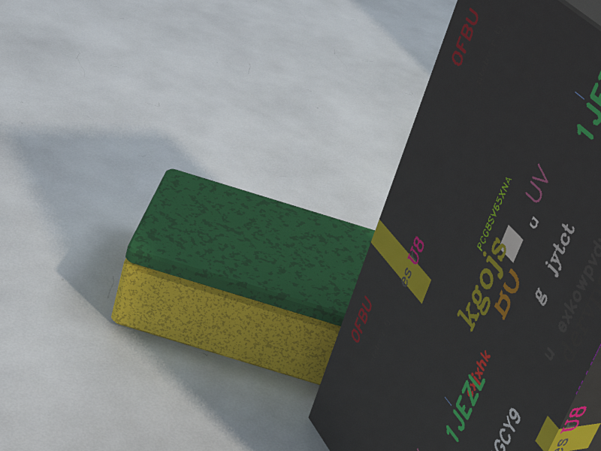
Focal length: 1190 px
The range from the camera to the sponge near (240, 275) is 43.0 centimeters.
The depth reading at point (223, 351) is 44.1 centimeters.
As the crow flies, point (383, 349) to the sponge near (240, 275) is 7.0 centimeters.
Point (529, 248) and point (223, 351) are 15.5 centimeters apart.
